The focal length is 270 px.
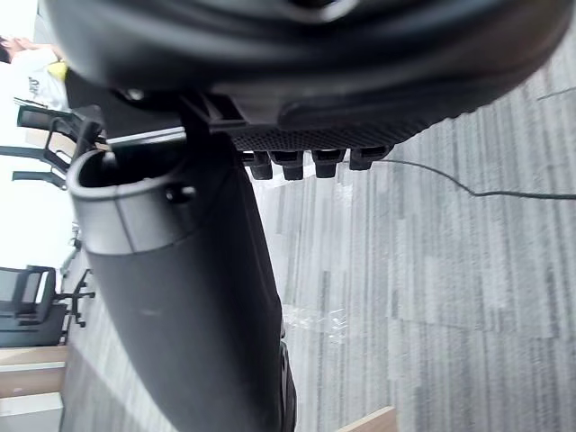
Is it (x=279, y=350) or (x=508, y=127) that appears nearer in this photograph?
(x=279, y=350)

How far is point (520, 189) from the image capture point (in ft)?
1.797

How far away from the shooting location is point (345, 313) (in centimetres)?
76.9

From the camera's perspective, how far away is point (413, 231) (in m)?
0.682

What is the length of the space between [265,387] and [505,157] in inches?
27.84

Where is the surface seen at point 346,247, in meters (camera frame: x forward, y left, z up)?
(0.820, -0.157, -0.082)

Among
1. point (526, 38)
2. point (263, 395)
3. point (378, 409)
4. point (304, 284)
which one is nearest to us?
point (526, 38)

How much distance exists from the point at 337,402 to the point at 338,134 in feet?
2.727

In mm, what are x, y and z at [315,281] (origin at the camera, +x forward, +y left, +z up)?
(872, -69, -196)

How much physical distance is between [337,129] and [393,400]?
737 mm

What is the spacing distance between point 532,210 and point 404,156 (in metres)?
0.313

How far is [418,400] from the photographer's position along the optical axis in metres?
0.585

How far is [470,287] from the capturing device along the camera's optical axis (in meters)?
0.567

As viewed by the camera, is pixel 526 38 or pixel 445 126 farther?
pixel 445 126

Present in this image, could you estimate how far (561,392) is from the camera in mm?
437

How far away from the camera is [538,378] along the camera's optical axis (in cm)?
46.2

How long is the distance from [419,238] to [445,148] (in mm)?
232

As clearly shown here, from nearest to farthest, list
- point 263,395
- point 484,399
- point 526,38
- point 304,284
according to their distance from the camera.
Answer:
point 526,38 < point 263,395 < point 484,399 < point 304,284

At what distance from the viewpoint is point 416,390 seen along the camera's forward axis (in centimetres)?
59.3

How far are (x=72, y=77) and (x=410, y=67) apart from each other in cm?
6.0

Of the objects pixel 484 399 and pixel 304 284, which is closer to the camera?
pixel 484 399

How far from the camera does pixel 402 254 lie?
2.257 feet

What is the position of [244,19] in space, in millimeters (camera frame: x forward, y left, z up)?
(40, 7, 30)
